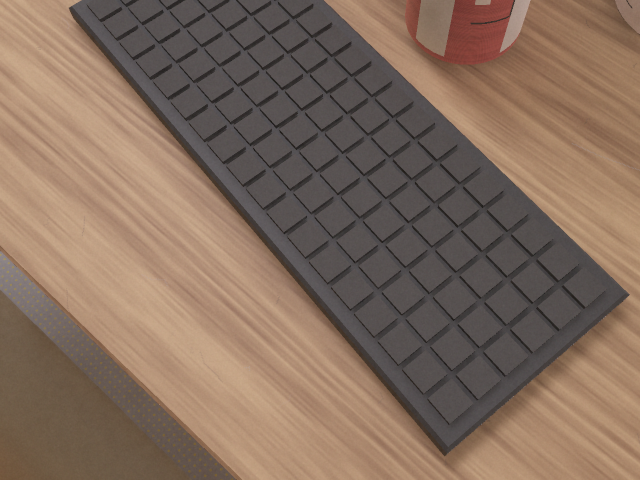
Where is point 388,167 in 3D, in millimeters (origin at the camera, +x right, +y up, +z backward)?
(39, 41, -432)

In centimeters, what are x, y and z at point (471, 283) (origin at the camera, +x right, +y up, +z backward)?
(8.0, -2.3, -40.3)

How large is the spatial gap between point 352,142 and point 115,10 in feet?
0.585

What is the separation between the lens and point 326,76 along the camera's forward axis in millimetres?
459

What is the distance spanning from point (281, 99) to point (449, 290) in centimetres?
15.1

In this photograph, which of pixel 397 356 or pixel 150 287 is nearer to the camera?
pixel 397 356

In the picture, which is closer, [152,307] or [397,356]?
[397,356]

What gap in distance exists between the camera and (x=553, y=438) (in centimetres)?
38.6

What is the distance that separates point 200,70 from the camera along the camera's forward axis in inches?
18.22

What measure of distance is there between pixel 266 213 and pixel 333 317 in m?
0.071

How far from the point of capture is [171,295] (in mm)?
422

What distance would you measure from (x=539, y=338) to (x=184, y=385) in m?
0.185

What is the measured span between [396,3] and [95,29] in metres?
0.194

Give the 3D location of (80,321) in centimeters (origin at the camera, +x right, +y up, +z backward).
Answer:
(-13.1, -4.4, -41.7)

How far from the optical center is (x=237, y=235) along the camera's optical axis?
43.6cm

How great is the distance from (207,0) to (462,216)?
214 mm

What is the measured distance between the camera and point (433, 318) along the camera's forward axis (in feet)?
1.298

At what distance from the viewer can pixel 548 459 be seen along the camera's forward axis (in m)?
0.382

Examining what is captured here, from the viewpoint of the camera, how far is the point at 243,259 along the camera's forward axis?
430mm

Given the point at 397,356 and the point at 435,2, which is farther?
the point at 435,2

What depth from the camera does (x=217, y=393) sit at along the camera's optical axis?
39.9 cm
